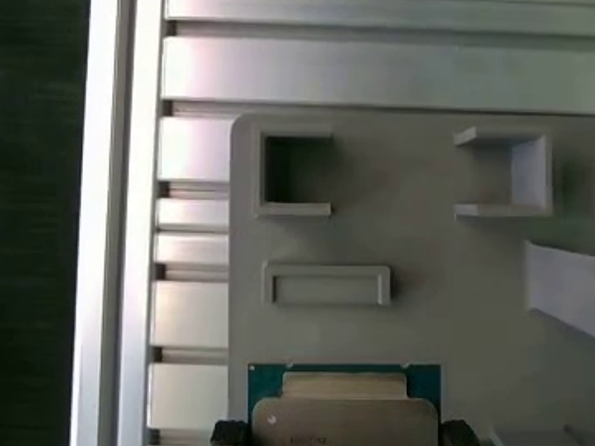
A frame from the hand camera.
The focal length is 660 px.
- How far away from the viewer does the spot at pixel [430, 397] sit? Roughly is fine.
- It's about 156 mm away.
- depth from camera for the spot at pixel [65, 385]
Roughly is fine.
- Its depth is about 1182 mm.
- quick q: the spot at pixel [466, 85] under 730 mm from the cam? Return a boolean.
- True
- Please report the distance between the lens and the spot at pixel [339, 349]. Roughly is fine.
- Roughly 314 mm.
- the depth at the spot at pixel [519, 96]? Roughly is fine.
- Approximately 313 mm.
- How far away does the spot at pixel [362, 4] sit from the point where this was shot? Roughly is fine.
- I'd say 313 mm.
